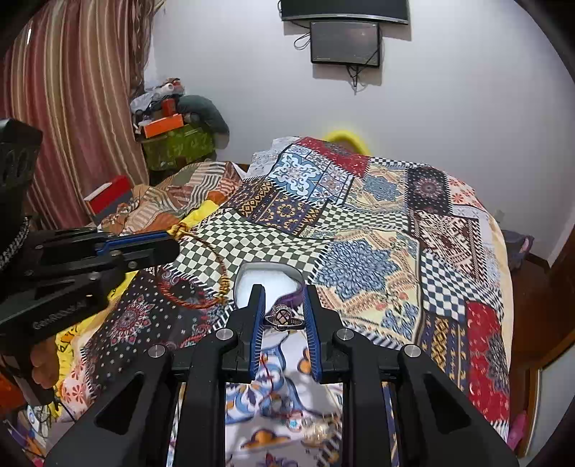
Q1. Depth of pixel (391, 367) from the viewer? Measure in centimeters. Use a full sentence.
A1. From the lens, pixel (391, 367) is about 6.1 centimeters away.

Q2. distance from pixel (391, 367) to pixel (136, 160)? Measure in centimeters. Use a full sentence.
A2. The distance of pixel (391, 367) from pixel (136, 160) is about 194.3 centimeters.

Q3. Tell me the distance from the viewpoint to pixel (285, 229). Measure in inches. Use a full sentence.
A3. From the viewpoint of this photo, pixel (285, 229) is 18.6 inches away.

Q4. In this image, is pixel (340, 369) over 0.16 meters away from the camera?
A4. no

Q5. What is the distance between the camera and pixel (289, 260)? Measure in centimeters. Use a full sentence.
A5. Pixel (289, 260) sits 36.1 centimeters from the camera.

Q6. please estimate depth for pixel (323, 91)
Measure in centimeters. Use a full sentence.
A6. Relative to the camera, pixel (323, 91) sits at a depth of 111.8 centimeters.

